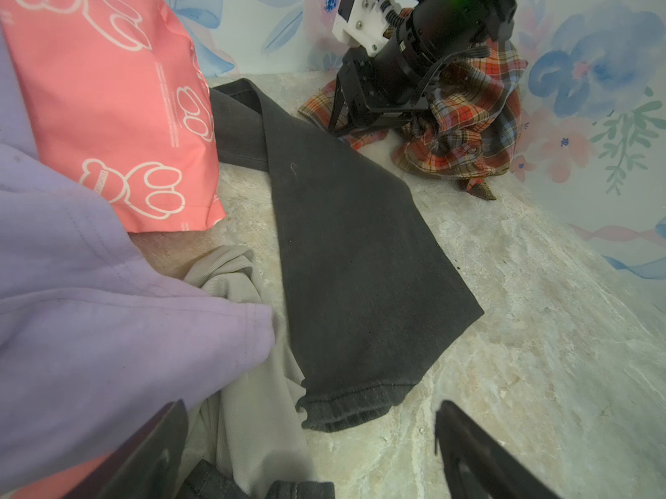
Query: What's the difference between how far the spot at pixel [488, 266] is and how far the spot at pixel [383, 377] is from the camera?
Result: 14.5 cm.
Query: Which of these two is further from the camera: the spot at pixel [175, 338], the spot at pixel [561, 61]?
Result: The spot at pixel [561, 61].
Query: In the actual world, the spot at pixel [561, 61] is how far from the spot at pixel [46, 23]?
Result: 64.9 cm.
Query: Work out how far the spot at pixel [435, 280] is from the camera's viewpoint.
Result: 30.8 cm.
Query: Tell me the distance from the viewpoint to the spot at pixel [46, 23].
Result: 14.0 cm.
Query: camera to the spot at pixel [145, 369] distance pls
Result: 13.5 cm.
